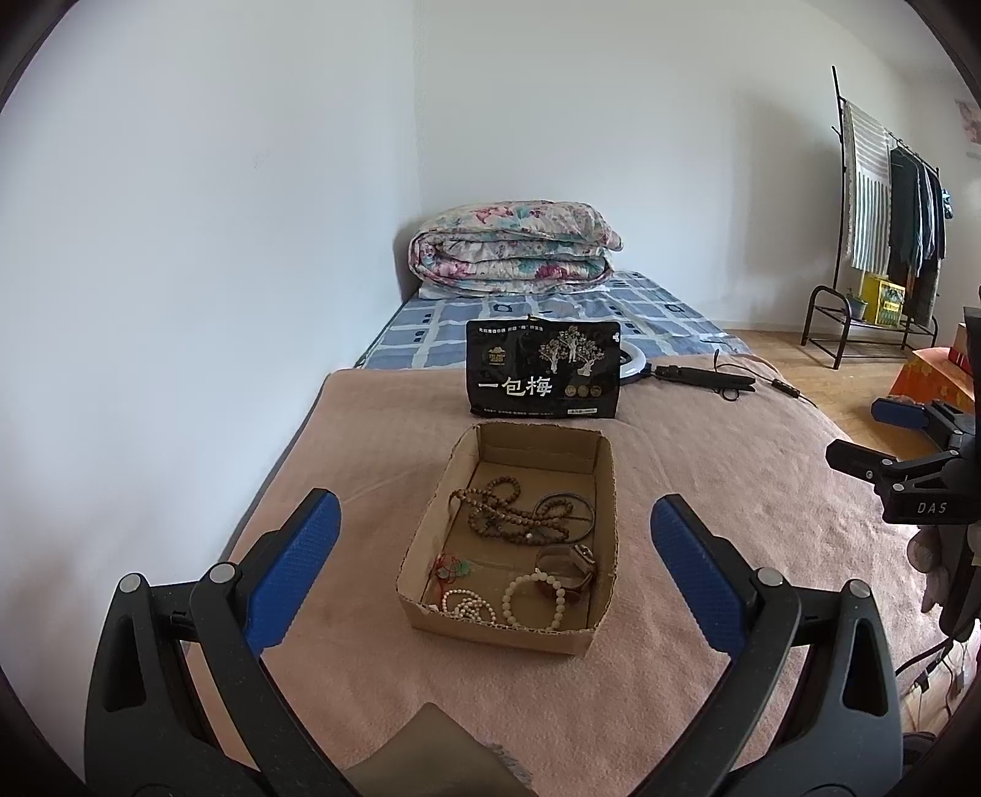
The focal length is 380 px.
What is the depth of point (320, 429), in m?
0.57
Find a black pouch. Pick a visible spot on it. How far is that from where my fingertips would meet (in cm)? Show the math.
Where the fingertips would meet: pixel (491, 485), depth: about 13.1 cm
Black pouch: pixel (542, 371), depth: about 57.0 cm
Forward = object depth - fingertip depth = 57.0 - 13.1 = 43.9 cm
Right of the fingertips: about 7.6 cm
Down from the fingertips: about -5.8 cm
Distance = sqrt(forward^2 + right^2 + down^2) = sqrt(43.9^2 + 7.6^2 + (-5.8)^2) = 44.9 cm
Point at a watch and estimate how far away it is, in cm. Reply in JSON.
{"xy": [566, 566], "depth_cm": 33.9}
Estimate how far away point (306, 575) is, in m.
0.08
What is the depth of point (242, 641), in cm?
4.3
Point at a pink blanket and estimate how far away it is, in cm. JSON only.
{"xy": [706, 490], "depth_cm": 41.4}
